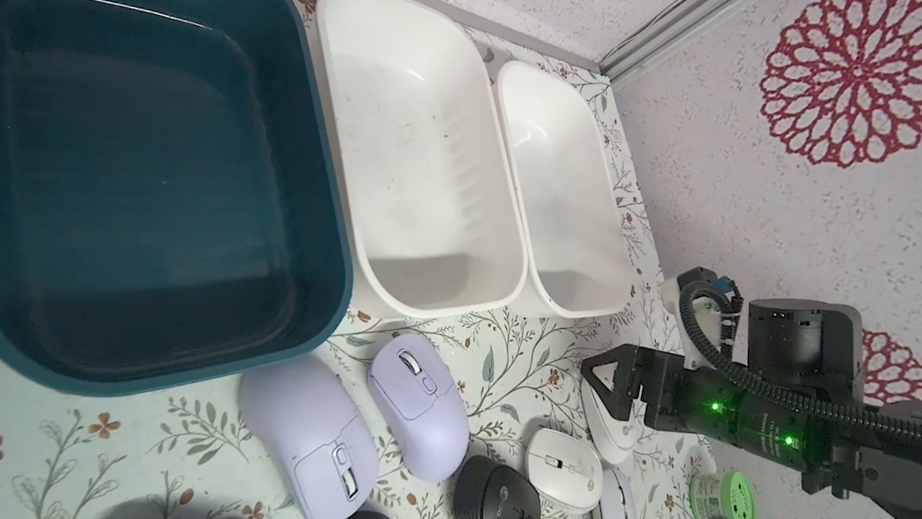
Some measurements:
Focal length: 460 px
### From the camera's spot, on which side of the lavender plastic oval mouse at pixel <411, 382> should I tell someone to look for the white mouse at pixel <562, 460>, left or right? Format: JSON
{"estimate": "right"}

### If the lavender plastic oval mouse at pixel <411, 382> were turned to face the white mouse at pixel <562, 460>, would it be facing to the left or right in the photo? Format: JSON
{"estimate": "right"}

